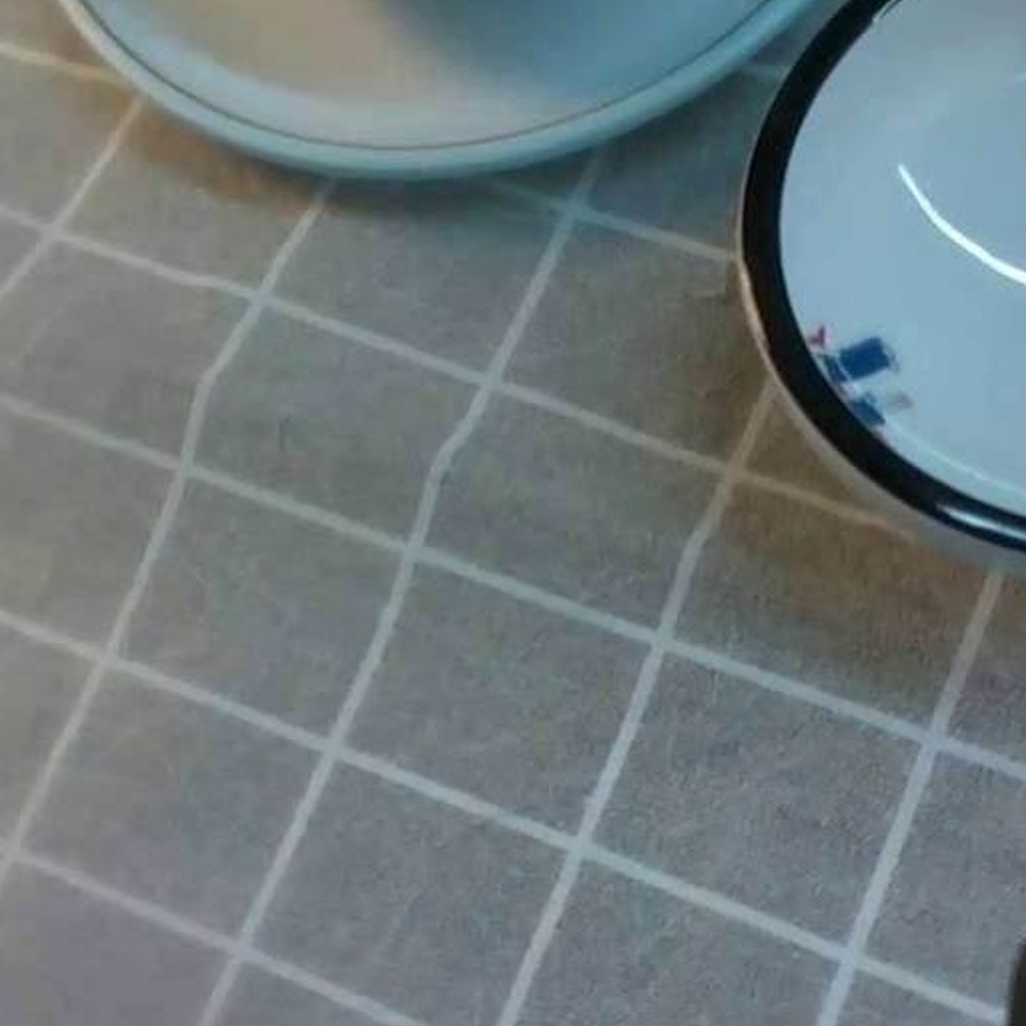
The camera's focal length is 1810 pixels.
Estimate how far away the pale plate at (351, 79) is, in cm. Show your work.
Physical span ≈ 14.6 cm
Opposite edges: (67, 10), (802, 10)
Apparent span = 802 − 67 = 735 px
Distance from the camera = focal length × physical span ÷ apparent span = 1810 × 14.6 ÷ 735 = 36.0 cm
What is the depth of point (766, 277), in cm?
28.2
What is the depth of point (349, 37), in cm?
35.9
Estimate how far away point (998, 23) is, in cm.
29.9
